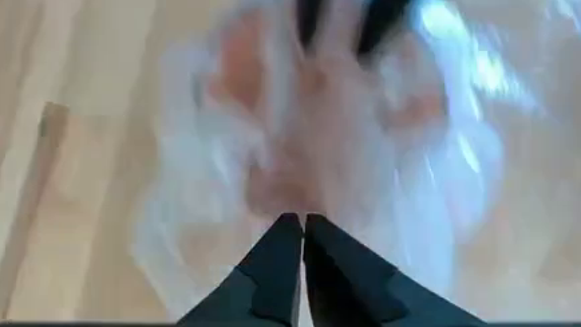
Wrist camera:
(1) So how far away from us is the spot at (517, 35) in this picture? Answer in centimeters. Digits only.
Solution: 25.0
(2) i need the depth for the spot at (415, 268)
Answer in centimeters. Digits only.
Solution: 22.0
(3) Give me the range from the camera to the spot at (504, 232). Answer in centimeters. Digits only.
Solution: 23.4
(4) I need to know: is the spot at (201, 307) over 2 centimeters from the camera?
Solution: yes
